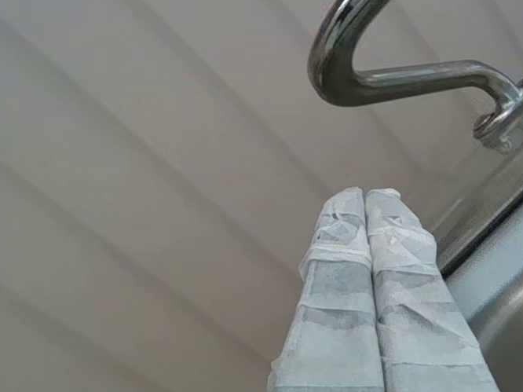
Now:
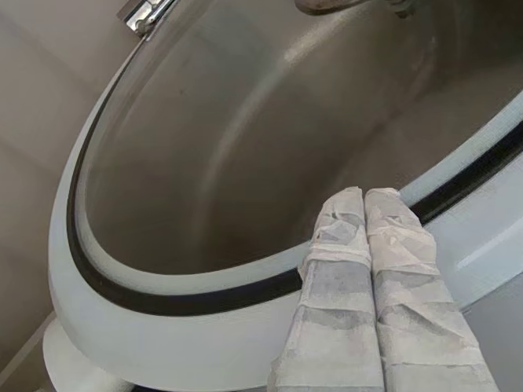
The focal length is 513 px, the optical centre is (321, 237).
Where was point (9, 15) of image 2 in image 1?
[290, 270]
